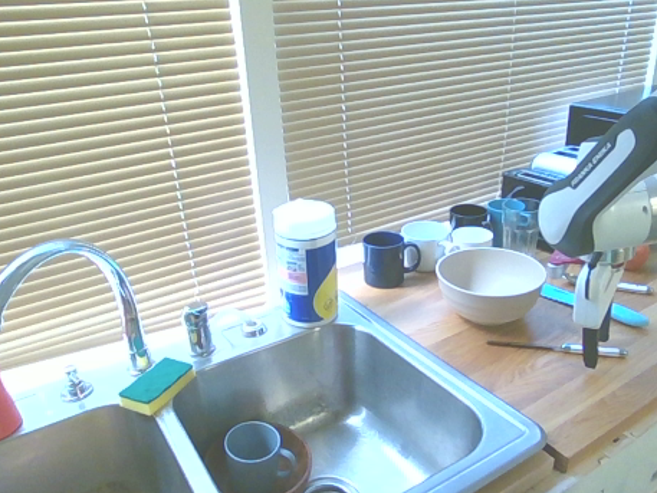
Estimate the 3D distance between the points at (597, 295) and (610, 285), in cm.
7.3
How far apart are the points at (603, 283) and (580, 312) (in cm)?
5.0
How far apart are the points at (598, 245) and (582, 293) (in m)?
0.114
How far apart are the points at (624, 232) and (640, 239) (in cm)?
2.8
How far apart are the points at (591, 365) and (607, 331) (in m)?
0.089
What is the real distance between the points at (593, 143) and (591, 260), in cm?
16.2
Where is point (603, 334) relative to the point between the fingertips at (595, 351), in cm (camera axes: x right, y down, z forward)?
2.4, -2.3, 2.5
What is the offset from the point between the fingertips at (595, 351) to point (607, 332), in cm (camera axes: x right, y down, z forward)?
2.8, -2.7, 2.0
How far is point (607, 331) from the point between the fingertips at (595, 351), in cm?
4.4
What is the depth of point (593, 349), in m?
0.843
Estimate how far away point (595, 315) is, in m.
0.774
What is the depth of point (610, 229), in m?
0.675
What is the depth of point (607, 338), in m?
0.921
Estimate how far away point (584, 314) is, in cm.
78.2
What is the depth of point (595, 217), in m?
0.653
